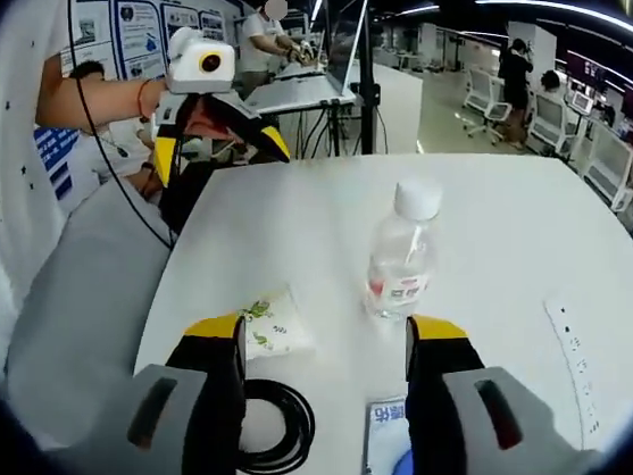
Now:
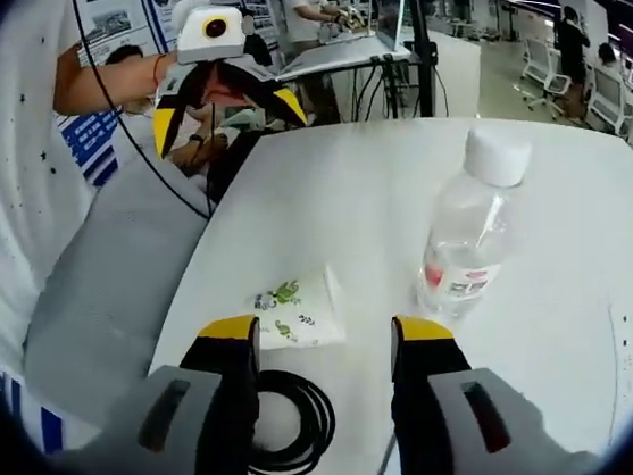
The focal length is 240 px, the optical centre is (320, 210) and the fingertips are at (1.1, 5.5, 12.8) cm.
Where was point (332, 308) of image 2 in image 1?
[300, 318]
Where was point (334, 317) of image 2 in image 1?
[303, 326]
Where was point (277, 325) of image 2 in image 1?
[255, 336]
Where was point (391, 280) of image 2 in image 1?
[342, 295]
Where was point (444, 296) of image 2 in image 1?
[387, 301]
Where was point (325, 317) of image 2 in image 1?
[295, 326]
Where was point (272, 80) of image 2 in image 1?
[257, 117]
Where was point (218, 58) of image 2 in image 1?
[208, 92]
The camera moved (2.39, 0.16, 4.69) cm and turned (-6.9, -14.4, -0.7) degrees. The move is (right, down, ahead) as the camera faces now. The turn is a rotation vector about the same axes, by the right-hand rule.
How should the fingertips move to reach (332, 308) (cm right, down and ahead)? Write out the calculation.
Same point in image 1: (300, 318)
Lens distortion: too large to triangulate
Depth by eye ≈ 16.6 cm
Right of the camera ≈ 0.9 cm
Down from the camera ≈ 7.2 cm
Offset = (right, down, depth) − fingertips = (0.9, 7.2, 16.6) − (1.1, 5.5, 12.8) = (-0.2, 1.7, 3.8) cm
Between the fingers? no
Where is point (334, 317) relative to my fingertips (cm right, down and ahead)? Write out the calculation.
Same point in image 1: (303, 326)
Lens distortion: too large to triangulate
Depth by eye ≈ 16.6 cm
Right of the camera ≈ 1.0 cm
Down from the camera ≈ 8.0 cm
Offset = (right, down, depth) − fingertips = (1.0, 8.0, 16.6) − (1.1, 5.5, 12.8) = (-0.1, 2.5, 3.8) cm
Between the fingers? no
